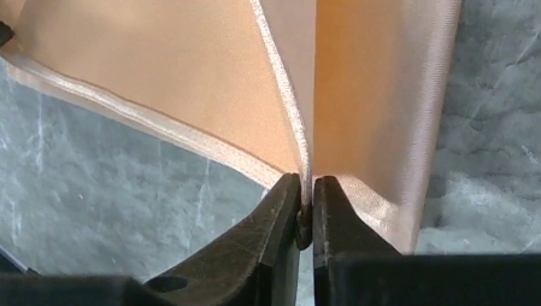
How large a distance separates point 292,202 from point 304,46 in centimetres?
5.7

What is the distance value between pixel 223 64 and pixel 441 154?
0.282 ft

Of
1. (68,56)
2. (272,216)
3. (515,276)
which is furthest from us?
(68,56)

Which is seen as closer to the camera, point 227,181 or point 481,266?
point 481,266

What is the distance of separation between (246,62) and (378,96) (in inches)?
2.12

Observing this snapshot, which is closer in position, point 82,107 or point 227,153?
point 227,153

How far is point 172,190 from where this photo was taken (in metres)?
0.262

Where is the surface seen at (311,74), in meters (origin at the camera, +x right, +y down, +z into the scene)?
(0.013, -0.025, 0.163)

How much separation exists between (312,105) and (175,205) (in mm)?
122

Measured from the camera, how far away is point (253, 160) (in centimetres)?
20.1

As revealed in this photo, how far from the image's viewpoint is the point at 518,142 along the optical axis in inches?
5.31

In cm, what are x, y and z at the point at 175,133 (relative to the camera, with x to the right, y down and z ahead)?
(-4.0, -0.9, 22.8)

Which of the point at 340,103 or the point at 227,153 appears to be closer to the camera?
the point at 340,103

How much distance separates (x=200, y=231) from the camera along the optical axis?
260 mm

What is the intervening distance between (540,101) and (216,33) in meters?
0.112

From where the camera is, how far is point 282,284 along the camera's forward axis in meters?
0.117

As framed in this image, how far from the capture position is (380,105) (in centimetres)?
15.3

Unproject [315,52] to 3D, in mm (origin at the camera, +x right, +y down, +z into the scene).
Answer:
(14, -31, 160)

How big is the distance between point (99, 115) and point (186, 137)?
0.078m

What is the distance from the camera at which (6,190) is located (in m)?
0.422

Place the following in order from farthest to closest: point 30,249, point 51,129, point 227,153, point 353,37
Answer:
point 30,249 > point 51,129 > point 227,153 > point 353,37

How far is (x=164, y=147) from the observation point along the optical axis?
9.93 inches

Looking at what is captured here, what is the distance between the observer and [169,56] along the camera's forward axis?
21.1 centimetres
